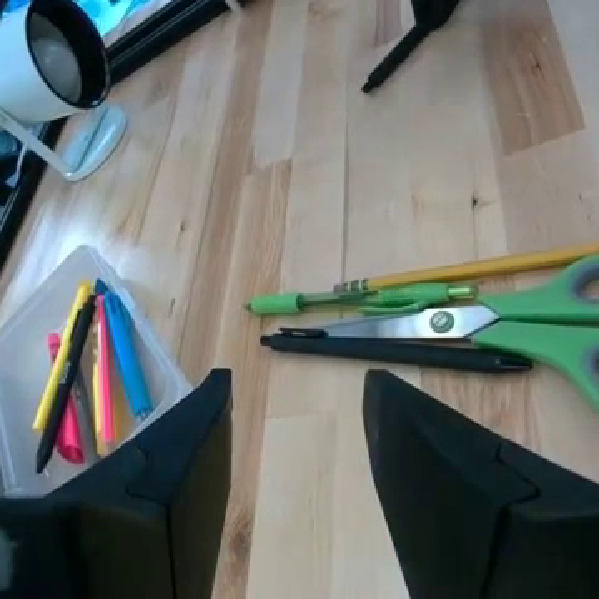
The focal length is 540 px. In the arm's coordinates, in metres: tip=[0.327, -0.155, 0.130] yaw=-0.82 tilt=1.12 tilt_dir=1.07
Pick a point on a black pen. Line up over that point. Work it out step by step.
Black pen: at (70, 368)
Going straight down, the gripper lands at: (481, 552)
Offset right in the picture ≈ -0.246 m
Offset up in the picture ≈ 0.153 m
Picture right, in the arm's axes = (cos(yaw), sin(yaw)) = (cos(-0.82), sin(-0.82)) = (0.682, -0.731)
Picture up, in the arm's axes = (-sin(yaw), cos(yaw)) = (0.731, 0.682)
Move = offset right × picture right + offset up × picture up = -0.246 × (0.682, -0.731) + 0.153 × (0.731, 0.682) = (-0.056, 0.284) m
Target = tip + move = (0.327, -0.155) + (-0.056, 0.284) = (0.271, 0.129) m
Distance to move = √((-0.056)² + 0.284²) = 0.289 m
Lined up before moving (within 0.02 m)? 0.289 ≥ 0.02, so no
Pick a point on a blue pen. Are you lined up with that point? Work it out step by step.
Blue pen: at (125, 365)
Going straight down, the gripper lands at: (481, 552)
Offset right in the picture ≈ -0.195 m
Offset up in the picture ≈ 0.141 m
Picture right, in the arm's axes = (cos(yaw), sin(yaw)) = (cos(-0.82), sin(-0.82)) = (0.682, -0.731)
Picture up, in the arm's axes = (-sin(yaw), cos(yaw)) = (0.731, 0.682)
Move = offset right × picture right + offset up × picture up = -0.195 × (0.682, -0.731) + 0.141 × (0.731, 0.682) = (-0.030, 0.239) m
Target = tip + move = (0.327, -0.155) + (-0.030, 0.239) = (0.297, 0.084) m
Distance to move = √((-0.030)² + 0.239²) = 0.241 m
Lined up (within 0.02 m)? 0.241 ≥ 0.02, so no
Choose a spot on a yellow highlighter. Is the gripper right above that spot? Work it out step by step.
Yellow highlighter: at (85, 285)
Going straight down, the gripper lands at: (481, 552)
Offset right in the picture ≈ -0.257 m
Offset up in the picture ≈ 0.239 m
Picture right, in the arm's axes = (cos(yaw), sin(yaw)) = (cos(-0.82), sin(-0.82)) = (0.682, -0.731)
Picture up, in the arm's axes = (-sin(yaw), cos(yaw)) = (0.731, 0.682)
Move = offset right × picture right + offset up × picture up = -0.257 × (0.682, -0.731) + 0.239 × (0.731, 0.682) = (-0.001, 0.351) m
Target = tip + move = (0.327, -0.155) + (-0.001, 0.351) = (0.326, 0.196) m
Distance to move = √((-0.001)² + 0.351²) = 0.351 m
Lined up (within 0.02 m)? 0.351 ≥ 0.02, so no
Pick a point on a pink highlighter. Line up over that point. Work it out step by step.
Pink highlighter: at (70, 443)
Going straight down, the gripper lands at: (481, 552)
Offset right in the picture ≈ -0.238 m
Offset up in the picture ≈ 0.096 m
Picture right, in the arm's axes = (cos(yaw), sin(yaw)) = (cos(-0.82), sin(-0.82)) = (0.682, -0.731)
Picture up, in the arm's axes = (-sin(yaw), cos(yaw)) = (0.731, 0.682)
Move = offset right × picture right + offset up × picture up = -0.238 × (0.682, -0.731) + 0.096 × (0.731, 0.682) = (-0.092, 0.239) m
Target = tip + move = (0.327, -0.155) + (-0.092, 0.239) = (0.235, 0.084) m
Distance to move = √((-0.092)² + 0.239²) = 0.256 m
Lined up before moving (within 0.02 m)? 0.256 ≥ 0.02, so no
